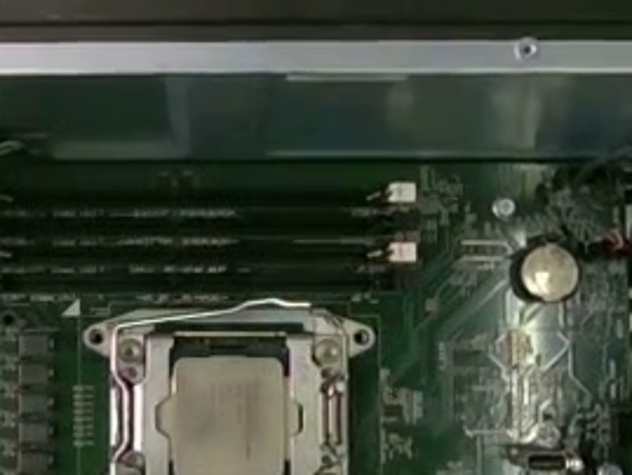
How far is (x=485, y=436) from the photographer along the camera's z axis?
339 millimetres

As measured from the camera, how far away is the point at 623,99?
0.267 m

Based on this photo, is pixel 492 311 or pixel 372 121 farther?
pixel 492 311

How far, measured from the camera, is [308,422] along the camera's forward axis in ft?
1.065

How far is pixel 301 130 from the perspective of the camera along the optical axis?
11.65 inches

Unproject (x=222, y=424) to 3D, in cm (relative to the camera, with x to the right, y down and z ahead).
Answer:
(-3.3, 6.4, 31.9)

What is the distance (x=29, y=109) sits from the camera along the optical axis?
0.263 m

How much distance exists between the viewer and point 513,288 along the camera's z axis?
34.5 cm

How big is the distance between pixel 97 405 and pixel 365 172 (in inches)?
4.98

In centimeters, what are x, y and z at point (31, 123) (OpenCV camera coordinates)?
(-9.0, -3.6, 28.7)

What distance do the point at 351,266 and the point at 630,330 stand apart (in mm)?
103

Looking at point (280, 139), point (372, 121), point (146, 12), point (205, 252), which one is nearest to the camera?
point (146, 12)

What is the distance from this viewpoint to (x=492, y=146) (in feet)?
1.082

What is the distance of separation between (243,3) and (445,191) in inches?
6.72

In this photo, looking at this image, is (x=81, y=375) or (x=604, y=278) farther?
(x=604, y=278)

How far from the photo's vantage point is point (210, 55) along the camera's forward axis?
189 mm

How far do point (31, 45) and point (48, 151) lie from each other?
14.6cm

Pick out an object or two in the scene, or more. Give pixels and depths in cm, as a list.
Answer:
- closed cpu cover (125,426): 31.8 cm
